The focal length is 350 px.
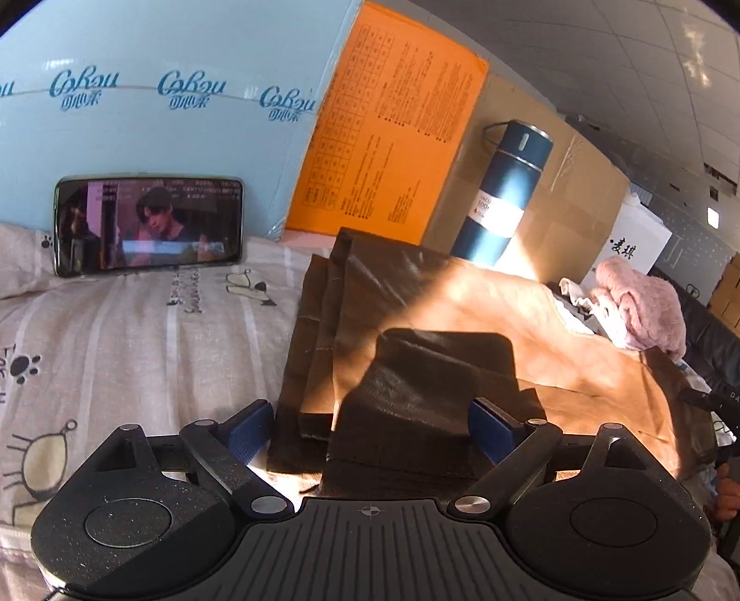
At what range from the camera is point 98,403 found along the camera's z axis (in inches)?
4.53

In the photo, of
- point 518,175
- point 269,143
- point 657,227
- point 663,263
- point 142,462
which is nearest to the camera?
point 142,462

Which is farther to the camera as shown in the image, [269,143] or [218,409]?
[269,143]

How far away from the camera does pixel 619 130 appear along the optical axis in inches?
151.26

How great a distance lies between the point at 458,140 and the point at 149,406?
422mm

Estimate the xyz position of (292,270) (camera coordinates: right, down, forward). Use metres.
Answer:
(-0.065, -0.026, 0.287)

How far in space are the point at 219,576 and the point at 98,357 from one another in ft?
0.484

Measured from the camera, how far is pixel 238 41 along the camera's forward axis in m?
0.197

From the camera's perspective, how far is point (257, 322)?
200mm

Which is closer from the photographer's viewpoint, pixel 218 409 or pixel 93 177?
pixel 218 409

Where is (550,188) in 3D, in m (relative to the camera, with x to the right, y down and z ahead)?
(0.288, -0.184, 0.484)

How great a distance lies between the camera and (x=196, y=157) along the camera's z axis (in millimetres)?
234

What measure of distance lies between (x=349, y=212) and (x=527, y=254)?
1.072 feet

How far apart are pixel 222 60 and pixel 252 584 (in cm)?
29.2

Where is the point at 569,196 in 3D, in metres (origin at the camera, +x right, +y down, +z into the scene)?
(0.336, -0.180, 0.503)

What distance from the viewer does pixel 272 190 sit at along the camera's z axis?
0.300 m

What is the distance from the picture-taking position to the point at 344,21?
0.767 feet

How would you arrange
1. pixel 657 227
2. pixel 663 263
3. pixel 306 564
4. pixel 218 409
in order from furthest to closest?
pixel 663 263 > pixel 657 227 > pixel 218 409 > pixel 306 564

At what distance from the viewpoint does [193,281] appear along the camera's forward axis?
22.6 centimetres

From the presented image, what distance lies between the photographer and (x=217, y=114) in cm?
22.4

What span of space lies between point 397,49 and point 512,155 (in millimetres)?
181

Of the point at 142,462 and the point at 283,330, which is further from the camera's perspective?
the point at 283,330

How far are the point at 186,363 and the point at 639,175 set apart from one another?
6.552m
